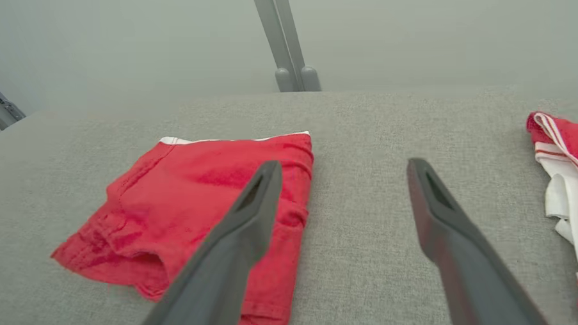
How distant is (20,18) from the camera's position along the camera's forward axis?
890 millimetres

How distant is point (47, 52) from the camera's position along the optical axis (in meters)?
0.958

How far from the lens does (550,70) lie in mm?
582

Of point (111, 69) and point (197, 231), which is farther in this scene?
point (111, 69)

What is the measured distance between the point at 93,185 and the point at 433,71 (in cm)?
65.3

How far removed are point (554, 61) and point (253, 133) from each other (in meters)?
0.644

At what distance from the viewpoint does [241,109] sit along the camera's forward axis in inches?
17.19

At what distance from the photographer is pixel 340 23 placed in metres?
0.650

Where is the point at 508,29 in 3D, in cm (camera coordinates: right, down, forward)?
(43.4, -26.3, 55.3)

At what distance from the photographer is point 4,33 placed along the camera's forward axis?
943 mm

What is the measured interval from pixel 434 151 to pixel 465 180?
4.4 centimetres

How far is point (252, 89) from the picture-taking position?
85.2cm

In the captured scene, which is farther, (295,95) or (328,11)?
(328,11)

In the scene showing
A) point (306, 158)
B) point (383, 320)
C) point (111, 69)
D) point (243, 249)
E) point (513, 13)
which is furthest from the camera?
point (111, 69)

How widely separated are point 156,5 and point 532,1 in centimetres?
79.8

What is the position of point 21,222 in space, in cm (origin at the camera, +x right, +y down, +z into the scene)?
(-29.4, 6.6, 38.2)

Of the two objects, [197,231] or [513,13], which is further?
[513,13]

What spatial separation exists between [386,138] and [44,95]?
1200 mm

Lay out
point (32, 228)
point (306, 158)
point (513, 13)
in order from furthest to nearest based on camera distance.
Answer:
1. point (513, 13)
2. point (32, 228)
3. point (306, 158)

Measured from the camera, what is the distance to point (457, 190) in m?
0.254

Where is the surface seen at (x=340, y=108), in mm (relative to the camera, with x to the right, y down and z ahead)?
(65, -67, 387)

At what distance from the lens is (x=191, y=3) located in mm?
720

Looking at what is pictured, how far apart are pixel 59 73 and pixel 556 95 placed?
1226mm
